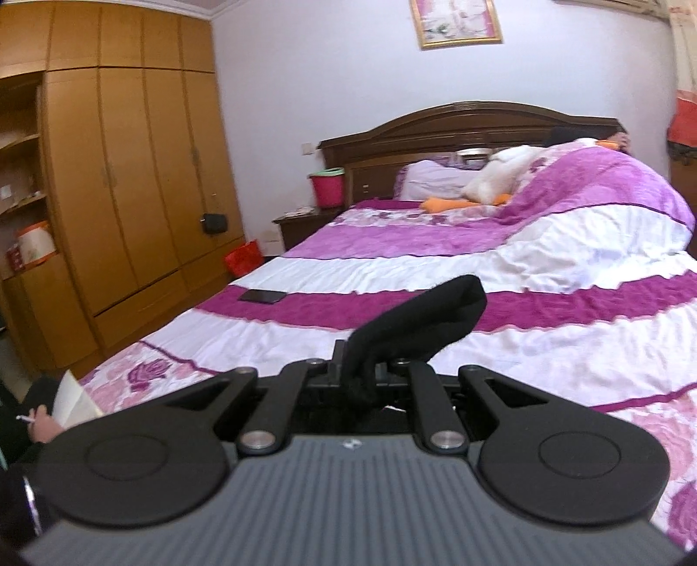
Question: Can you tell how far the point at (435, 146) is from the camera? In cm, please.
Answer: 197

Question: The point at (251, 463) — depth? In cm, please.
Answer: 5

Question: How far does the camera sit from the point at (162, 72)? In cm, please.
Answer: 180

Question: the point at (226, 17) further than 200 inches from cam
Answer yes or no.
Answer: No.

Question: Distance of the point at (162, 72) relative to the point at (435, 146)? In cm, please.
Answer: 210

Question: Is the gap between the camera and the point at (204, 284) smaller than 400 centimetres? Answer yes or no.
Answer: Yes.

